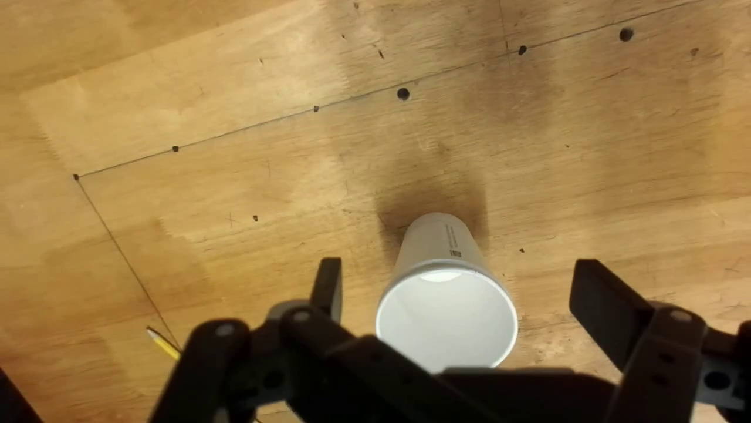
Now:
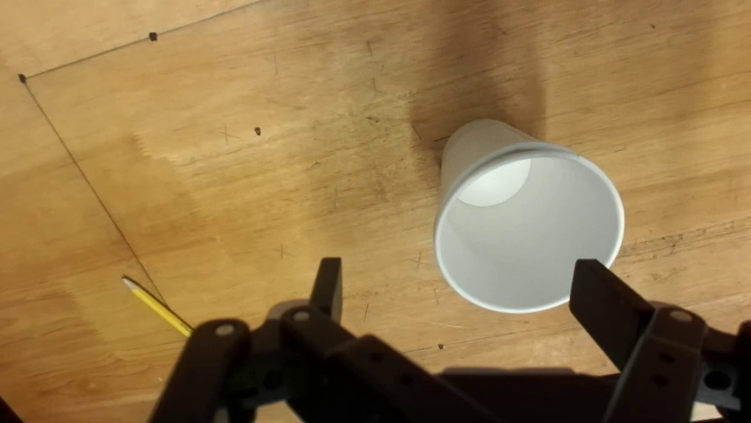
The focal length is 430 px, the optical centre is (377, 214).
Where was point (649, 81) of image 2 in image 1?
[569, 186]
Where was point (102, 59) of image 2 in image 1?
[137, 164]
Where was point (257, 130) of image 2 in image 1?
[255, 217]
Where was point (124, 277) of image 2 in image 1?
[148, 328]
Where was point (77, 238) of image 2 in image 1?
[111, 296]
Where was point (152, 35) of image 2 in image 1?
[175, 148]
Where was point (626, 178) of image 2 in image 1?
[559, 260]
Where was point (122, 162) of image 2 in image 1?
[149, 239]
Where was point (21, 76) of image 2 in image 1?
[75, 175]
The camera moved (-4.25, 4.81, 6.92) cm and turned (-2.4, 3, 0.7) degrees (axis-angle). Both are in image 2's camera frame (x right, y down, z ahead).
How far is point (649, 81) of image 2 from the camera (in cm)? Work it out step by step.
Same point in image 1: (569, 186)
Lens distortion: small
With the camera's turn undone = (569, 186) rotated by (2.4, -3, -0.7) degrees = (543, 166)
Shift in x = 543 - 649 = -106 px
Pixels from centre = 543 - 377 = 166 px
Depth = (focal length × move right - pixels from centre × move ahead) / shift = (430 × (-4.25) - 166 × 6.92) / (-106) = (-1827.5 - 1148.72) / (-106) = -2976.22 / (-106) = 28.1 cm
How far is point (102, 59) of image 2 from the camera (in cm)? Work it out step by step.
Same point in image 1: (137, 164)
Lens distortion: small
With the camera's turn undone = (137, 164) rotated by (2.4, -3, -0.7) degrees = (104, 147)
Shift in y = 147 - 59 = 88 px
Pixels from centre = 147 - 214 = -67 px
Depth = (focal length × move down - pixels from centre × move ahead) / shift = (430 × 4.81 - (-67) × 6.92) / 88 = (2068.3 - (-463.64)) / 88 = 2531.94 / 88 = 28.8 cm
